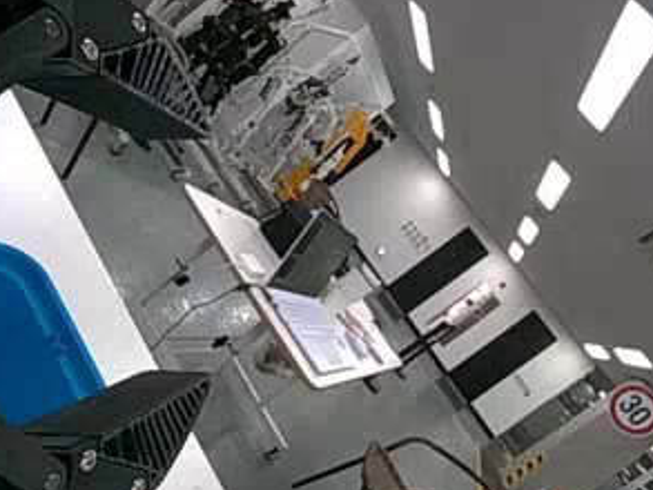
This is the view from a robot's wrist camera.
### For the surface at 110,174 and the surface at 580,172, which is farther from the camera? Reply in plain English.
Farther: the surface at 580,172

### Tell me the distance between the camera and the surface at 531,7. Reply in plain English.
3.25 m from the camera.

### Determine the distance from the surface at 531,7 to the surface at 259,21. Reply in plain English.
approx 1.87 m

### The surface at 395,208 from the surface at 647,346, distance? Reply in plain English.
I get 4.53 m.

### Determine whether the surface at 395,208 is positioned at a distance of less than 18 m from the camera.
Yes

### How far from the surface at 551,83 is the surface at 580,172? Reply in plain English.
Roughly 0.97 m in a straight line.

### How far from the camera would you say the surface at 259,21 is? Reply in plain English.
I'd say 3.08 m.

